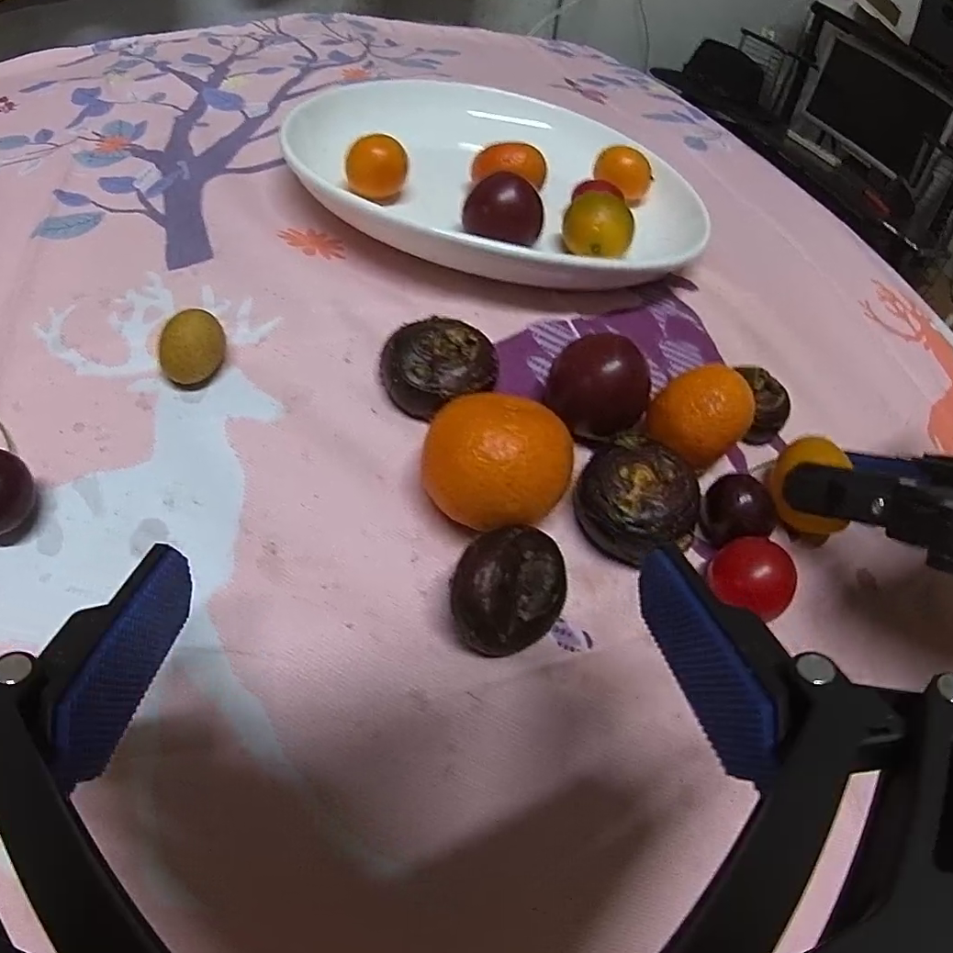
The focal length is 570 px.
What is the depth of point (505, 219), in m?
0.244
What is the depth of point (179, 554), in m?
0.105
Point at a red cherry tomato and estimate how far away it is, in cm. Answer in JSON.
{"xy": [755, 577], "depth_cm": 14.3}
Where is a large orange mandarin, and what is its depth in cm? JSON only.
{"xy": [495, 452], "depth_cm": 15.1}
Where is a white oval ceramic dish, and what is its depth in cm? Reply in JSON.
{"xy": [444, 120], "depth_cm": 37.6}
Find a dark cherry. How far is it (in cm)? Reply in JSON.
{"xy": [505, 207], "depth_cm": 24.3}
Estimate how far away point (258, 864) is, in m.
0.096
